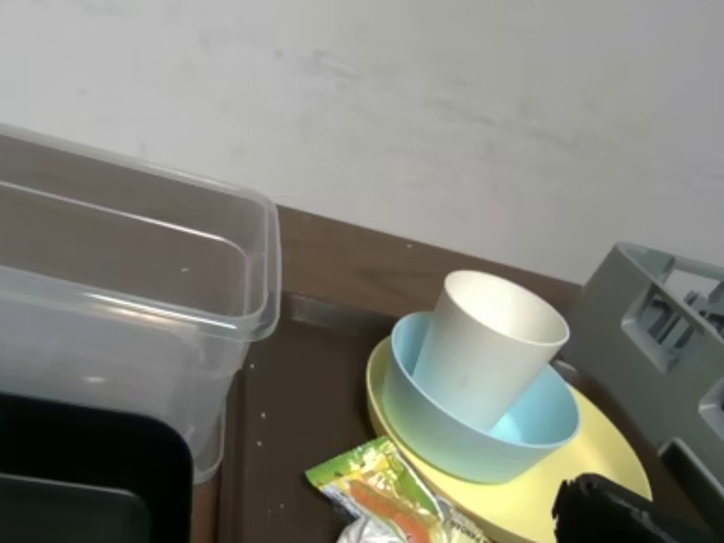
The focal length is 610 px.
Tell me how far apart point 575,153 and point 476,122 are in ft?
0.36

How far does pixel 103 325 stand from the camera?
0.22 meters

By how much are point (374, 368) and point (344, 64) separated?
0.976 ft

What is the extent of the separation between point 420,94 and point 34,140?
0.37 meters

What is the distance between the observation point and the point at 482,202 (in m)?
0.66

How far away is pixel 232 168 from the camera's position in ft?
1.93

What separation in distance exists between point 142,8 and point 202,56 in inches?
2.48

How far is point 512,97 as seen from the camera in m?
0.60

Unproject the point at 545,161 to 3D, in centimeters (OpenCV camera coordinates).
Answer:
(18.0, -10.9, 64.3)

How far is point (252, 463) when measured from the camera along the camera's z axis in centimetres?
30.9

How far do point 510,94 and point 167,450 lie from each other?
481 mm

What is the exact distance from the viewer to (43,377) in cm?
24.1

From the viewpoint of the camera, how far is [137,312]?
0.731 feet

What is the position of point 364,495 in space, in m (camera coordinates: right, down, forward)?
(0.001, 0.113, 0.304)

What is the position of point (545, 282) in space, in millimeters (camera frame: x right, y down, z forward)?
(196, 13, 693)

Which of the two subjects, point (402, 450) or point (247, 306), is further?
point (402, 450)

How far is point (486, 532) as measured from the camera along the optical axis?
1.054ft

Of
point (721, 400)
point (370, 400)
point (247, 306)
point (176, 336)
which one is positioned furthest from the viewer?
point (721, 400)

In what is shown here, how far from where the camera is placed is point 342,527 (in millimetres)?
297

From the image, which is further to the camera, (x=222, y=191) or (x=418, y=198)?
(x=418, y=198)

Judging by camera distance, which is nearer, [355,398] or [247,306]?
[247,306]

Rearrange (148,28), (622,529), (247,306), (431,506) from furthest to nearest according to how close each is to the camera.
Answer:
(148,28) → (431,506) → (247,306) → (622,529)

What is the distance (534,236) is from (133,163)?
0.48 m
